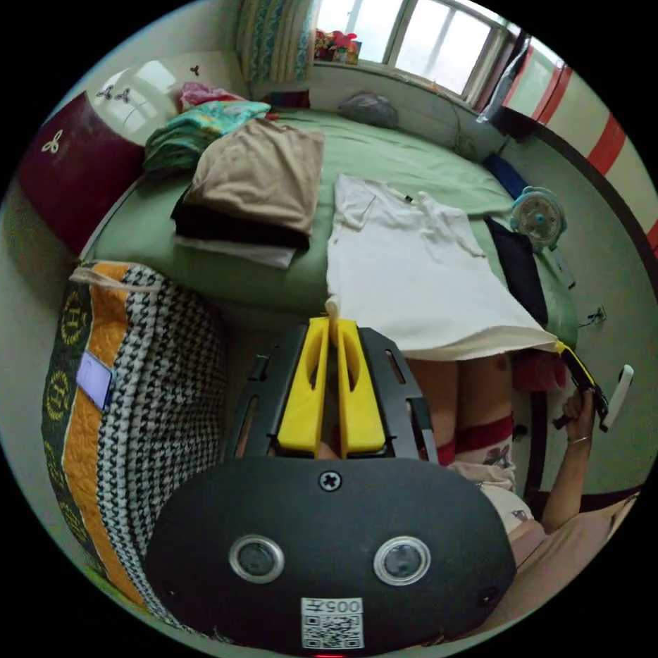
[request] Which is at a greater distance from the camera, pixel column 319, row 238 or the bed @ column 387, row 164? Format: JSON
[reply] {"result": "bed @ column 387, row 164"}
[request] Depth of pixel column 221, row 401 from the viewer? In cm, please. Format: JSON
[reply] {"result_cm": 61.6}
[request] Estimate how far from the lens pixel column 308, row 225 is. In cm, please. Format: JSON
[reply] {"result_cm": 35.3}
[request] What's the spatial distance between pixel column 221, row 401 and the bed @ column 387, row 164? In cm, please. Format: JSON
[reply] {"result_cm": 105.5}
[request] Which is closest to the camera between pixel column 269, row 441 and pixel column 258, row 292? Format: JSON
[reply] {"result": "pixel column 269, row 441"}
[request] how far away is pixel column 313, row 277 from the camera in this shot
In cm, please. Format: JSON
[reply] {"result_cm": 37.4}
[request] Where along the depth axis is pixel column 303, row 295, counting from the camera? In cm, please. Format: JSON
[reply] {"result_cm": 38.1}
